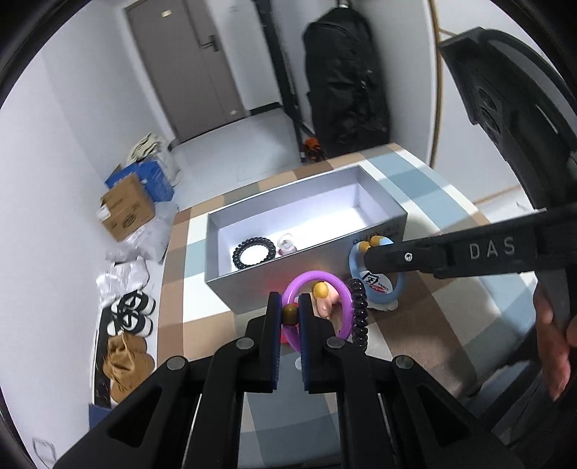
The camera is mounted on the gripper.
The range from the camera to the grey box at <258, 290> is 19cm.
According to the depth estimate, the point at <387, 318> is 18cm from the camera.
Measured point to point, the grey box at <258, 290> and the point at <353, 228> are 14cm apart.
